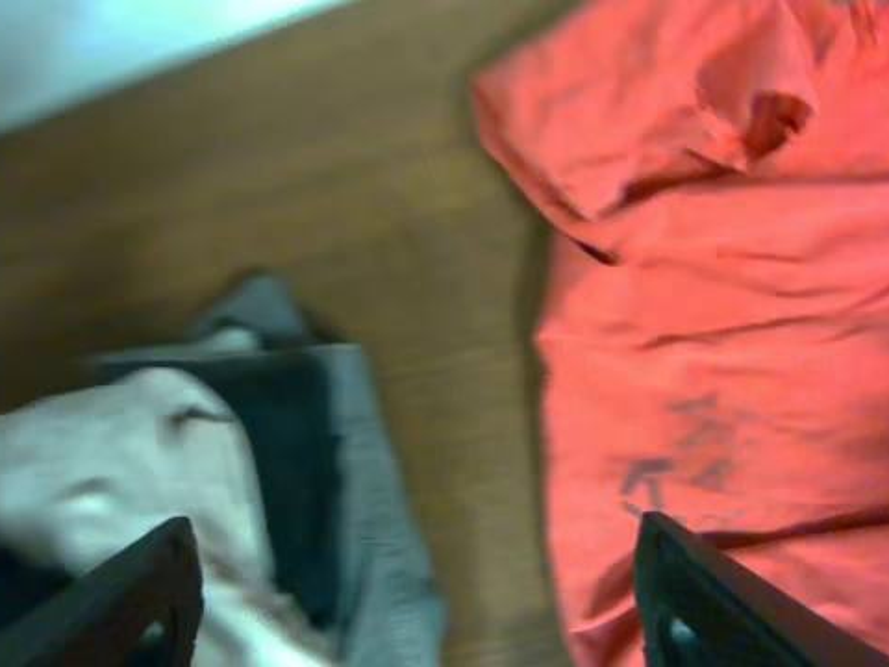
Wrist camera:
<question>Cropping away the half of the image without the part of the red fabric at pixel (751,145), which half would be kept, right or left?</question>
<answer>right</answer>
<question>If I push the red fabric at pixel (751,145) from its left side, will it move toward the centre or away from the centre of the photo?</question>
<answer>away from the centre</answer>
